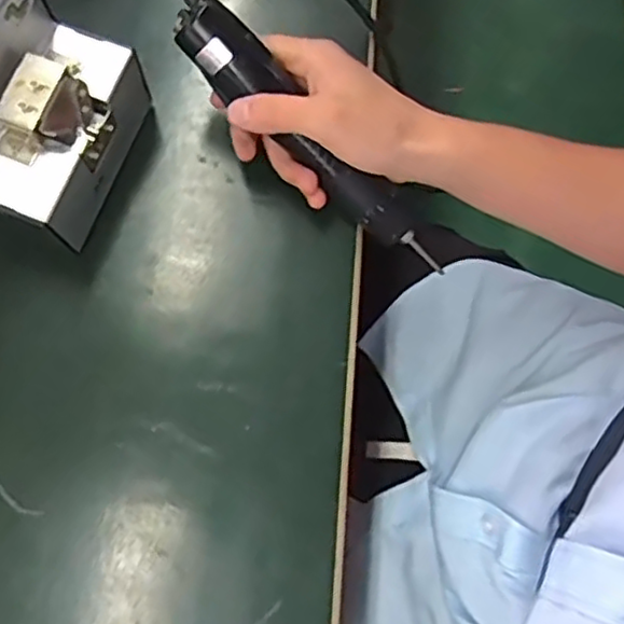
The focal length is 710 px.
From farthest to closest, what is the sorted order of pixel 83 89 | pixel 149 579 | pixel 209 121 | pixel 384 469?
pixel 384 469 → pixel 209 121 → pixel 149 579 → pixel 83 89

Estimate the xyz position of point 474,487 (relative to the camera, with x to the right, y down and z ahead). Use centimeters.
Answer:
(10.6, 11.2, 50.1)

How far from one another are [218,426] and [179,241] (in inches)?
4.92

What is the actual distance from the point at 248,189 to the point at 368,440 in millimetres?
247

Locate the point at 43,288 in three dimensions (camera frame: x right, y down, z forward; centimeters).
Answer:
(-18.0, -1.7, 47.0)

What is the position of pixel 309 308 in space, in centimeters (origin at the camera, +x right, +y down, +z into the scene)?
(-0.2, -0.4, 48.4)

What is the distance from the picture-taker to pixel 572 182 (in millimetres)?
463

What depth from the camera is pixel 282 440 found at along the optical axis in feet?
1.522

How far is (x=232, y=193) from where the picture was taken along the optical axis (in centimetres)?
49.5

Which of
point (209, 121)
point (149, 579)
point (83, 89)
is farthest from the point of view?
point (209, 121)

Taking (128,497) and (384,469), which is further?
(384,469)

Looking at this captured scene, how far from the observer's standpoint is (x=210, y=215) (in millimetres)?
490

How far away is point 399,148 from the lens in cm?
42.9

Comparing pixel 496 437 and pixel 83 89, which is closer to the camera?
pixel 83 89

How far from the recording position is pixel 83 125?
1.375 ft

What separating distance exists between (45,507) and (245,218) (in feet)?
0.725

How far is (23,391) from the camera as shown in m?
0.462

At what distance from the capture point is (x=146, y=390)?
0.467m

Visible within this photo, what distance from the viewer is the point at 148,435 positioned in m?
0.463

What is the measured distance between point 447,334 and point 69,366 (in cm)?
29.9

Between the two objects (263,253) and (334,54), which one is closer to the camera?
(334,54)

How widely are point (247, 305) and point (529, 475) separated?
21.3 centimetres

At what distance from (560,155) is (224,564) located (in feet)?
1.086
